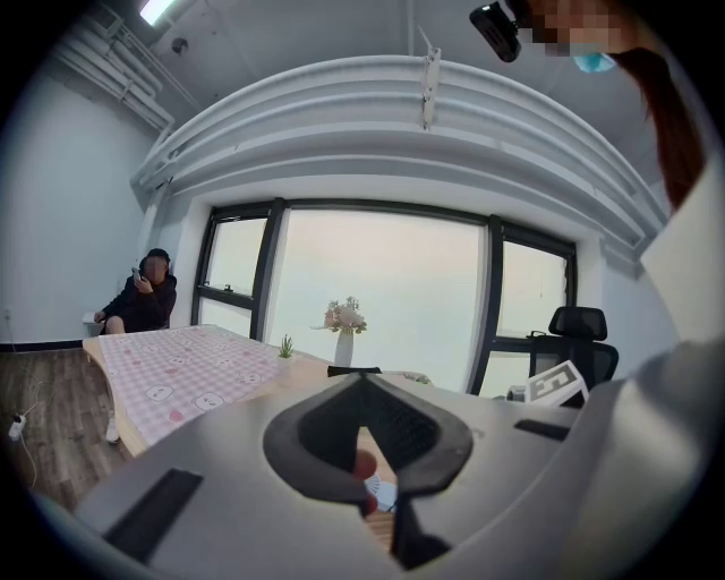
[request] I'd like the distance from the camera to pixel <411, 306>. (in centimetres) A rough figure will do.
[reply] 115 cm
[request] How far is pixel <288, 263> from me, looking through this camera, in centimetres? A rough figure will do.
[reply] 132 cm
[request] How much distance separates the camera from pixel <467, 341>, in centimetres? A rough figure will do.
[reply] 108 cm
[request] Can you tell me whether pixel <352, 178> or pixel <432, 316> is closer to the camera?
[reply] Pixel <352, 178>
